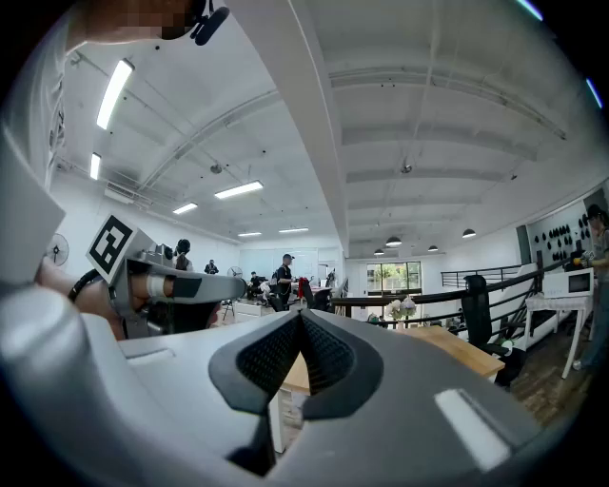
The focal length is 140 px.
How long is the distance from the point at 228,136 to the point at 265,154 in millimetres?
863

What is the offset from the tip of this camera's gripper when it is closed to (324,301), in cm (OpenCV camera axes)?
(22.1, 60.0, 134.3)

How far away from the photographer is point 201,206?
4808 millimetres

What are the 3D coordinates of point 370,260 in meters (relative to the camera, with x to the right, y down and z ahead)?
(3.191, 0.931, 6.464)

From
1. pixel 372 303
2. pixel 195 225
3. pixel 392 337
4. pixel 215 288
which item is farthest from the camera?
pixel 195 225

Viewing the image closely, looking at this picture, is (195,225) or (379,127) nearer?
(379,127)

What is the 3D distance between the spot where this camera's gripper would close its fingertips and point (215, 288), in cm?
8.6

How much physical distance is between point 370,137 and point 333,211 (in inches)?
65.44

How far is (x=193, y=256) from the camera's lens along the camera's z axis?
15.558 ft

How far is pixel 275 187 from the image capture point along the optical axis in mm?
4044

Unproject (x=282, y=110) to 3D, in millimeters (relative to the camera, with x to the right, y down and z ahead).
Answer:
(-358, -2145, 1874)

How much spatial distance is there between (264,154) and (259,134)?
53.3 cm

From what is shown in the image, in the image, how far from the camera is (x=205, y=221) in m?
5.18

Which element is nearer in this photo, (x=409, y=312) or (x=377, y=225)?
(x=409, y=312)

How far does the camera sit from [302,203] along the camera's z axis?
490.2 cm

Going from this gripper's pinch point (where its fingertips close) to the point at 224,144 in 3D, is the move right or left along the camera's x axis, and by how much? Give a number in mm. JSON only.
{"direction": "left", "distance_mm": 1631}

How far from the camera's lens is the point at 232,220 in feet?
20.09

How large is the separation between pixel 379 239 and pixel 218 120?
7.25m

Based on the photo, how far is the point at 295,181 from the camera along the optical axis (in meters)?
3.76

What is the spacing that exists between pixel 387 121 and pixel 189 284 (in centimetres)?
318.6

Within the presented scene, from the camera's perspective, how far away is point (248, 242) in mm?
6659

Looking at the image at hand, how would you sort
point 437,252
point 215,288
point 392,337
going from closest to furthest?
point 392,337 → point 215,288 → point 437,252

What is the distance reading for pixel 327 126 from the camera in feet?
2.60

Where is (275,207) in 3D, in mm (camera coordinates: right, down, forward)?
(-1054, -1222, 5194)

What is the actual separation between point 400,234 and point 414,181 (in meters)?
3.57

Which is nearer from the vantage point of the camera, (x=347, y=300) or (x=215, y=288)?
(x=215, y=288)

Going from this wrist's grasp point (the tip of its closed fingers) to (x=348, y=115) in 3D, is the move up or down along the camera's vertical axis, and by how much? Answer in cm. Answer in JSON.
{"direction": "up", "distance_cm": 216.8}
